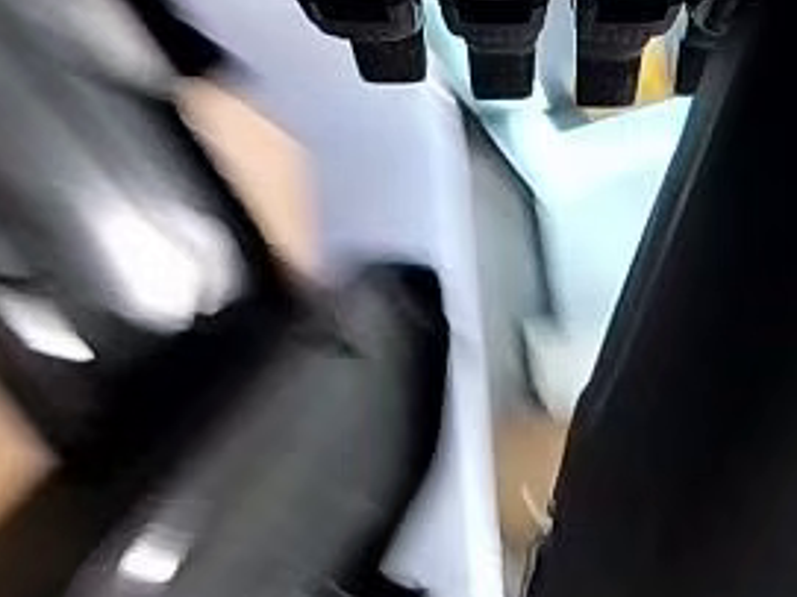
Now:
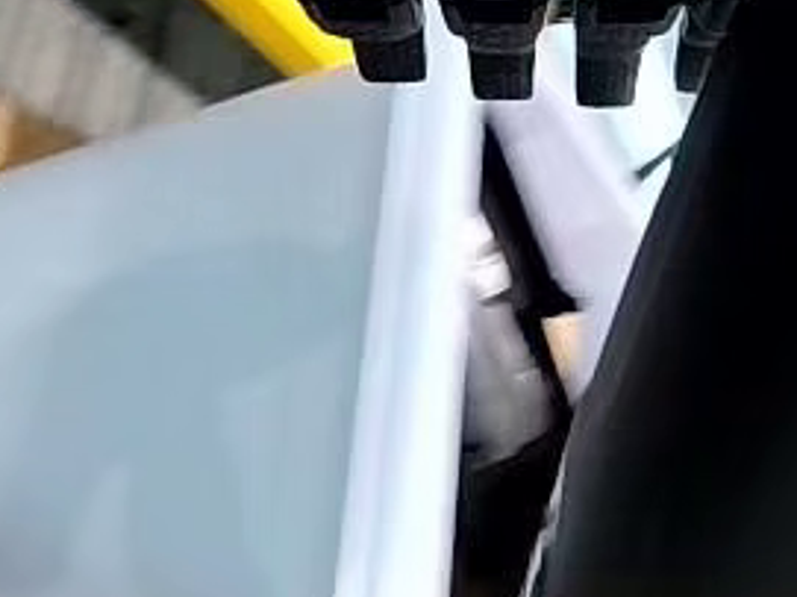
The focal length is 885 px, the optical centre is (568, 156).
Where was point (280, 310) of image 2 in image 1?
out of view
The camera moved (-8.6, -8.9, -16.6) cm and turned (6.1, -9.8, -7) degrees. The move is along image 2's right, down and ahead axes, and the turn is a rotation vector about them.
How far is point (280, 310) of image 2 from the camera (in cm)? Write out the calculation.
Match in image 1: out of view, so can't triangulate
Depth ≈ 34.1 cm
